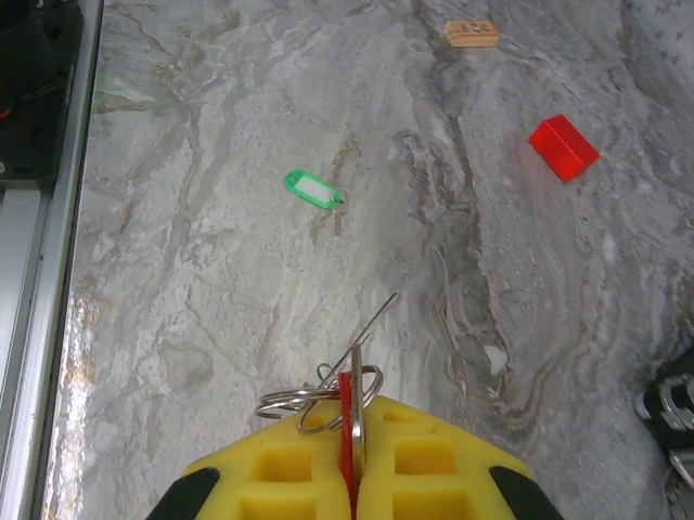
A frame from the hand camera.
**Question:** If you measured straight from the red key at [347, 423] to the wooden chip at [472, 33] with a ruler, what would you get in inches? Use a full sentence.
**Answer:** The real-world distance between the red key at [347, 423] and the wooden chip at [472, 33] is approximately 20.7 in.

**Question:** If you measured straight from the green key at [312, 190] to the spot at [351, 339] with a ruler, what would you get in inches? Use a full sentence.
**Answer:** The real-world distance between the green key at [312, 190] and the spot at [351, 339] is approximately 5.0 in.

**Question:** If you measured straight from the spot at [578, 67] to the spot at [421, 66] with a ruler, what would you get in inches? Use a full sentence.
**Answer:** The real-world distance between the spot at [578, 67] and the spot at [421, 66] is approximately 8.9 in.

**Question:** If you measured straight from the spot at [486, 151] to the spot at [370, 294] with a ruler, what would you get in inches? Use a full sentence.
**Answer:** The real-world distance between the spot at [486, 151] and the spot at [370, 294] is approximately 8.2 in.

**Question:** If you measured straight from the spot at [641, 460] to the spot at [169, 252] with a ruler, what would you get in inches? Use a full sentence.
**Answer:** The real-world distance between the spot at [641, 460] and the spot at [169, 252] is approximately 14.7 in.

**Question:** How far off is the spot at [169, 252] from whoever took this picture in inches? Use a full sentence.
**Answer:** The spot at [169, 252] appears at a camera distance of 11.8 in.

